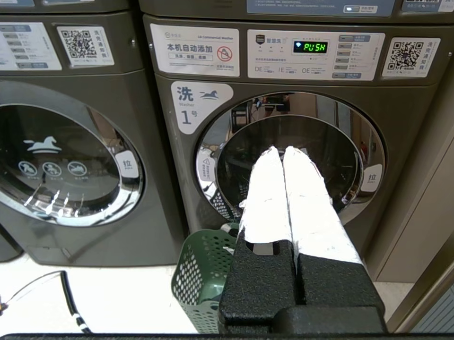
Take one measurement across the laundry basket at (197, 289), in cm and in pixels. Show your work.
Real span ≈ 29.2 cm
Opposite edges: (191, 322), (210, 230)
Span in pixels = sqrt((210 - 191)^2 + (322 - 230)^2) = 94 px
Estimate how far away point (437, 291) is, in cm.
60.3
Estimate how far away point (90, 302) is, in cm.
117.3
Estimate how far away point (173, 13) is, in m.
0.605
